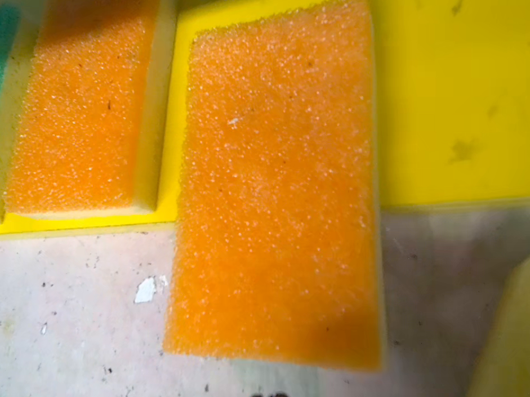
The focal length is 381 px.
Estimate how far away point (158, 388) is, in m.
0.16
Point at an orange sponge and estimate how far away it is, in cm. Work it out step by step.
Position in the image: (276, 183)
Endpoints: (272, 360), (302, 9)
Apparent size = √((302 − 272)² + (360 − 9)²) = 352 px
Actual size ≈ 11.1 cm
Distance = focal length × actual size ÷ apparent size = 381 × 11.1 ÷ 352 = 12.0 cm
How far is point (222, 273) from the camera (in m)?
0.12
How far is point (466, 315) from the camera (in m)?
0.13
